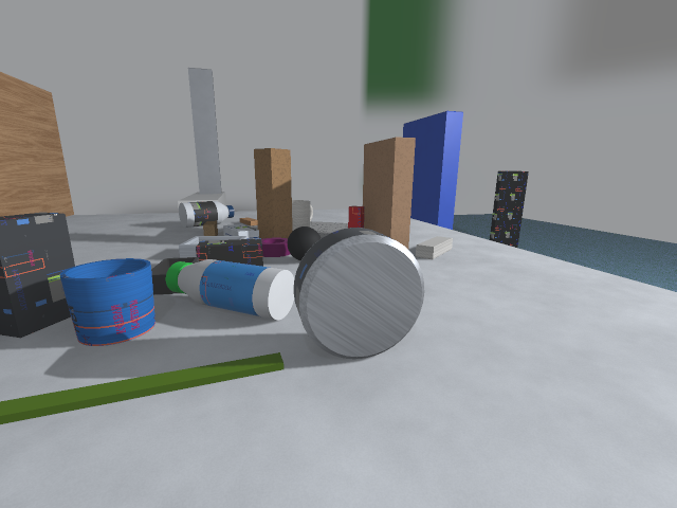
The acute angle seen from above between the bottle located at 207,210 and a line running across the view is 43°.
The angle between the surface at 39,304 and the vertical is 0°.
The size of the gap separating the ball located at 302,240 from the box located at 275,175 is 8 cm.
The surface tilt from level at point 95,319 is 87°.
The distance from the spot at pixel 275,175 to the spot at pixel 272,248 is 12 cm.
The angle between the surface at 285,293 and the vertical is 0°.
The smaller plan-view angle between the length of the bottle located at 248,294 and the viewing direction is 67°.
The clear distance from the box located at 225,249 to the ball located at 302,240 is 3 cm.
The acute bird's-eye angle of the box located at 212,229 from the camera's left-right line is 75°.
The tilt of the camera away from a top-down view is 76°.
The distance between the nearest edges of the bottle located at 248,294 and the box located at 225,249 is 7 cm.
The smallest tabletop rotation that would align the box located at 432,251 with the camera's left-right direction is 54°.
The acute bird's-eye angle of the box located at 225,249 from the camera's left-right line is 15°.
